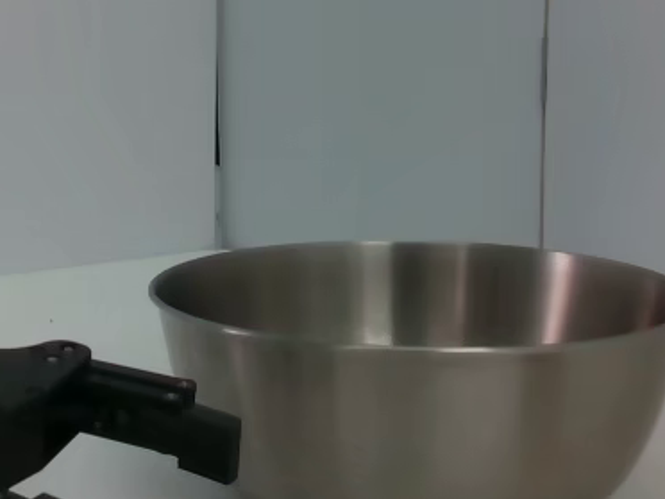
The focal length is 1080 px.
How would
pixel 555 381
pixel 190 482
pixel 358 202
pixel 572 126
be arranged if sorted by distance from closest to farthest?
pixel 555 381 → pixel 190 482 → pixel 572 126 → pixel 358 202

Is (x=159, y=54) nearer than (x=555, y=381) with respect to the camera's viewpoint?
No

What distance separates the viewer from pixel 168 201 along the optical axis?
1.00m

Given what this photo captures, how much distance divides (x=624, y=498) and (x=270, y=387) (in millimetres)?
180

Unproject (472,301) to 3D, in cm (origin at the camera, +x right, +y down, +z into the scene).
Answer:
(6.7, 2.5, 52.8)

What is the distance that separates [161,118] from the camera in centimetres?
98.0

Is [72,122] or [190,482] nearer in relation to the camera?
[190,482]

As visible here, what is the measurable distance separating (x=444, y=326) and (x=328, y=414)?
0.17 meters

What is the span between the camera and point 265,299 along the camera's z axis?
0.52m

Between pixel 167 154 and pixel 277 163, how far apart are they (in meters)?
0.11

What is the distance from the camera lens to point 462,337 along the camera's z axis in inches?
20.75

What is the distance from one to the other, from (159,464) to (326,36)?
0.48 metres

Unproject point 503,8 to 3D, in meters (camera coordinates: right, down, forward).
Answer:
(0.119, -0.168, 0.754)

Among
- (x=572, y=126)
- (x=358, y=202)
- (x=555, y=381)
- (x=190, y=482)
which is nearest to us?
(x=555, y=381)

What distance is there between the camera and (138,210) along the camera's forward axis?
987 millimetres

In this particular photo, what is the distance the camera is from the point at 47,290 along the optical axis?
866 mm

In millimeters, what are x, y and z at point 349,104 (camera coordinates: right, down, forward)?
(14, -119, 883)

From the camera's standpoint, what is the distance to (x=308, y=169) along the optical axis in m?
0.94

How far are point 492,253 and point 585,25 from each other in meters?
0.25

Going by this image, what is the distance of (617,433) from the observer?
39.8 centimetres

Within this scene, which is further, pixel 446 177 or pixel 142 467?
pixel 446 177

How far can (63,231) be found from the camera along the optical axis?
942mm

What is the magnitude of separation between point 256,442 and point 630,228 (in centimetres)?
39.6
